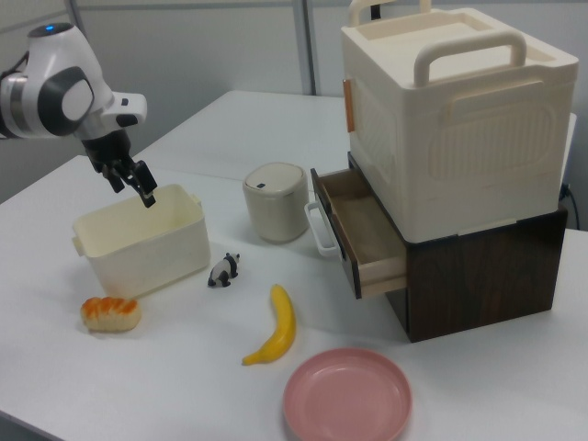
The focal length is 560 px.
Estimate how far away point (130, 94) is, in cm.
95.1
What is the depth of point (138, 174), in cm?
97.0
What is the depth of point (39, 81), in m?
0.782
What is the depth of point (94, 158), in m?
0.965
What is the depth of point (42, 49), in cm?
80.3
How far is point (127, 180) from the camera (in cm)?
99.7
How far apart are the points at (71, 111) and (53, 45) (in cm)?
9.9
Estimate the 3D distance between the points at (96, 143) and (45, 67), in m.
0.169
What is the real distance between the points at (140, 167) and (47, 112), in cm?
21.2
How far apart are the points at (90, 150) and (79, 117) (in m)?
0.137
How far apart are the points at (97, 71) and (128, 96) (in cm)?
7.5
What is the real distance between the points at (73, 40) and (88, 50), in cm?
3.2
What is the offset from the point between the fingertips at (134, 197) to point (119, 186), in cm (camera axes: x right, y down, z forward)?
-3.4, -2.2, 1.8
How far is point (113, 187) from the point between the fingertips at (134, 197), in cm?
4.7
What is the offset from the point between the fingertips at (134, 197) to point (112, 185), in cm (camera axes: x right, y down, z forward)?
-4.3, -2.3, 0.3
